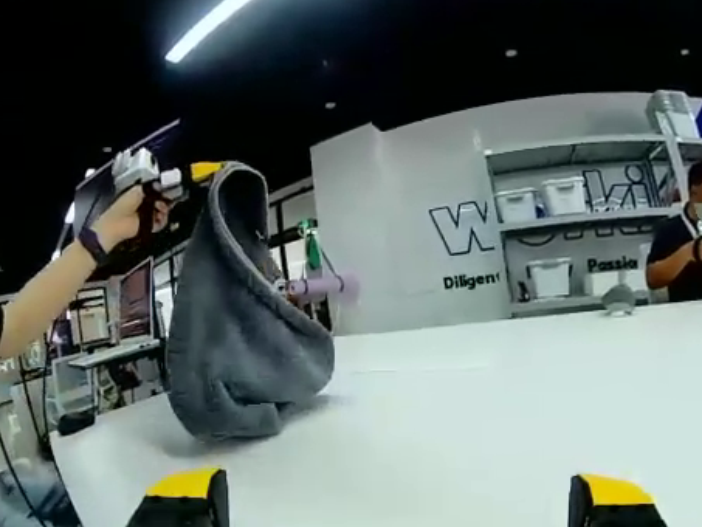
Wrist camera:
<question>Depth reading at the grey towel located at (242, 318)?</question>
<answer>Estimated at 14.8in.</answer>
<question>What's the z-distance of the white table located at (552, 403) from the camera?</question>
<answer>Somewhere near 11.8in.</answer>
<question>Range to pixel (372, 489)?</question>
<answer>8.5in or so.</answer>
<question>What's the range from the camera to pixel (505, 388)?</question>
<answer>Approximately 15.4in.</answer>
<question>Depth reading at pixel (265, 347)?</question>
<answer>The depth is 15.2in.</answer>
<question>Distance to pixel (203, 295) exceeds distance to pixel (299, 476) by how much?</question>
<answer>The gap is 4.0in.</answer>
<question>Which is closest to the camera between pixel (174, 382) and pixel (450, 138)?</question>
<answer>Pixel (174, 382).</answer>
